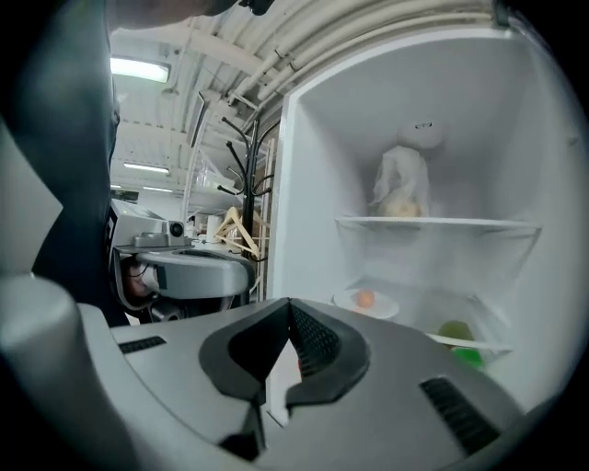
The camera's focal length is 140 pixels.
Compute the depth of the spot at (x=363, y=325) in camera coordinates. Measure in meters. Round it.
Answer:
About 0.06 meters.
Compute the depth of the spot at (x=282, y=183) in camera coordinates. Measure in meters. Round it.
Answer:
About 0.21 meters.
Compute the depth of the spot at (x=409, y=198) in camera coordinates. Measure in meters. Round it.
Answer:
About 0.28 meters.
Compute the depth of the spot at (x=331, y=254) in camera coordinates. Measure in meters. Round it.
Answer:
About 0.30 meters.
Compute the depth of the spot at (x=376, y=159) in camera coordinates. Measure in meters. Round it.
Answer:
About 0.35 meters.
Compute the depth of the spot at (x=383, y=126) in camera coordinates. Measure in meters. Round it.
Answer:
About 0.23 meters.
